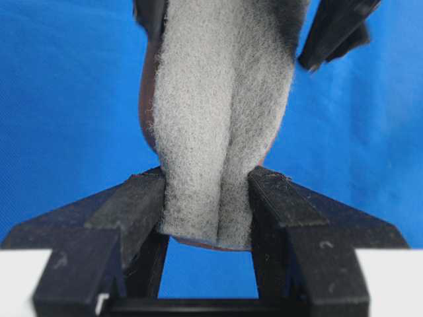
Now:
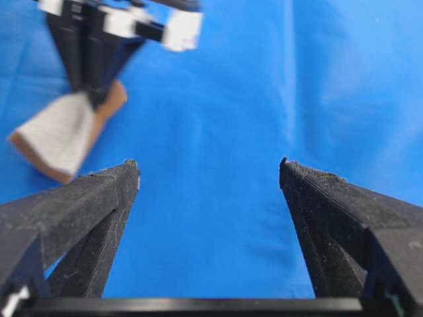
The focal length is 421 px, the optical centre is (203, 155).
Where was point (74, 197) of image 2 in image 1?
on the gripper
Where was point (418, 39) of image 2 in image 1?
out of view
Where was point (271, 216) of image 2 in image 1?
hidden
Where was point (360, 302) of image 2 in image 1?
on the gripper
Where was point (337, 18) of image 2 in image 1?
out of view
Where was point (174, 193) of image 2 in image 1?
hidden
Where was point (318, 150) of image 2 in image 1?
[384, 142]
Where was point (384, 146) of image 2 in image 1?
out of view
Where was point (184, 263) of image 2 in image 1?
[195, 276]
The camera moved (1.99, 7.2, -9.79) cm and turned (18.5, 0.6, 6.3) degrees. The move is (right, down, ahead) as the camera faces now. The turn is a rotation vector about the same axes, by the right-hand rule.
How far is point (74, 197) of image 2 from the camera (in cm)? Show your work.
Same point in image 1: it moves with the camera, so can't triangulate
Estimated depth ≈ 11.6 cm
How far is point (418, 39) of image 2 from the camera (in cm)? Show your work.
Same point in image 1: out of view, so can't triangulate
Estimated depth ≈ 43.6 cm
